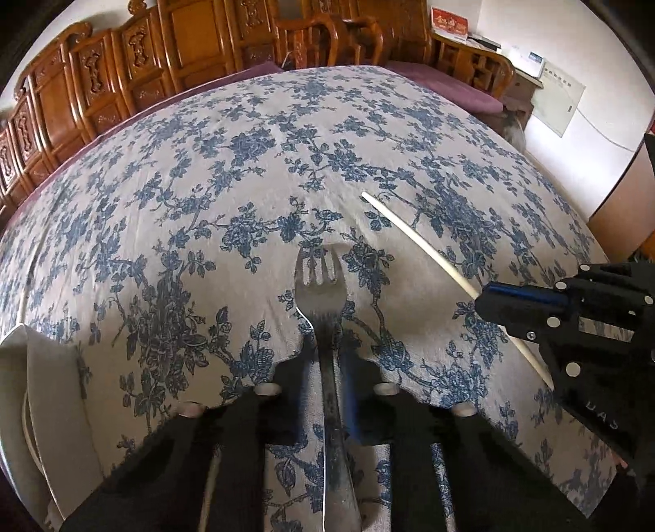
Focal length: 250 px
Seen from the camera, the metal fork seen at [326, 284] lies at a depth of 13.2 centimetres.
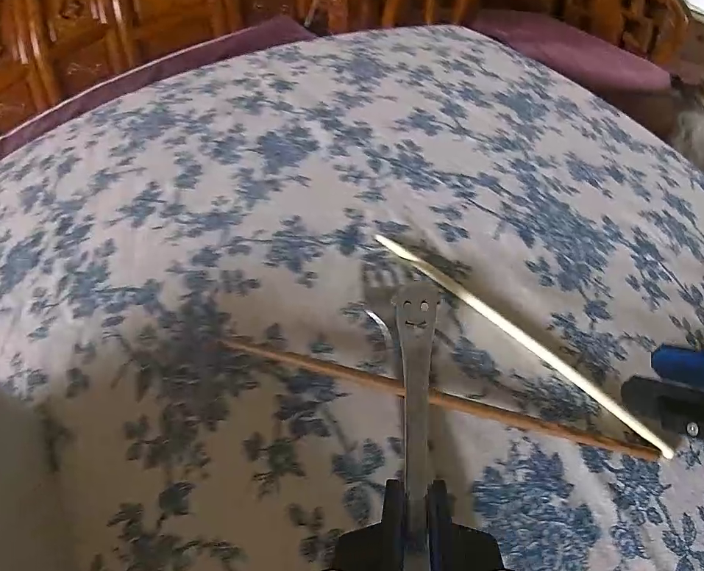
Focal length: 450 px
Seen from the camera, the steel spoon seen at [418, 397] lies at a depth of 18.6 centimetres.
